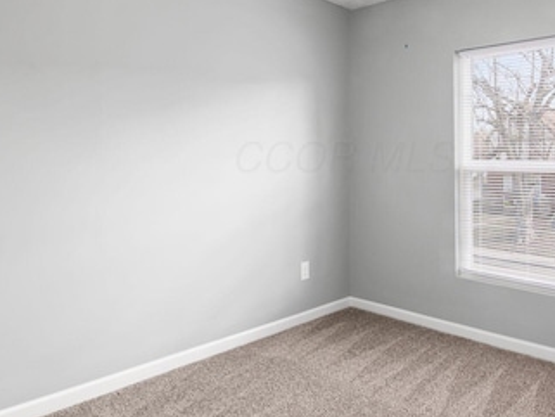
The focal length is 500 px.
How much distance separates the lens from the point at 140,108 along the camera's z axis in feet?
9.24

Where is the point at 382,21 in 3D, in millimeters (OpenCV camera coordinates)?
(827, -1454, 3679)

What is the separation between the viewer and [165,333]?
3.04m

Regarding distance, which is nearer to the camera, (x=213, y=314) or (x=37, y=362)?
(x=37, y=362)

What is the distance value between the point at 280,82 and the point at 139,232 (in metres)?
1.41

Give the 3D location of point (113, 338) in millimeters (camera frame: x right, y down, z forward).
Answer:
(-830, 658, 2844)

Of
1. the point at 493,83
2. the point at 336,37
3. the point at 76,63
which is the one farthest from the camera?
the point at 336,37

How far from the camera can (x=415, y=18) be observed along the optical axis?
3456 millimetres

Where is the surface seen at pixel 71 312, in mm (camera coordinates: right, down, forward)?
(-985, 491, 2692)

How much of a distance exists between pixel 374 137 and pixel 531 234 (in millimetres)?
1368

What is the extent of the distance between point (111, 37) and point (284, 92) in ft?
4.07

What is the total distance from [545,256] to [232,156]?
6.81ft

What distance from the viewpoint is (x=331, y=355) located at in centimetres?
318

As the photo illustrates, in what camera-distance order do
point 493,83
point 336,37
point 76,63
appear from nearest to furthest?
point 76,63 → point 493,83 → point 336,37

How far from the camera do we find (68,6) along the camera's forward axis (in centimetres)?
252

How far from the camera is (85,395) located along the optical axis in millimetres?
2766

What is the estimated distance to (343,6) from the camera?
3.85 m

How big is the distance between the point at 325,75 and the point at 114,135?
1.73m

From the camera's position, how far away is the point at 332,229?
3965 mm

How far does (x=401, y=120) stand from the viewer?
11.8ft

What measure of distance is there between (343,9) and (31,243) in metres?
2.77

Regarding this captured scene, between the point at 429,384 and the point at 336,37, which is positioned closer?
the point at 429,384

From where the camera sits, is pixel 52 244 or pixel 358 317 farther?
pixel 358 317
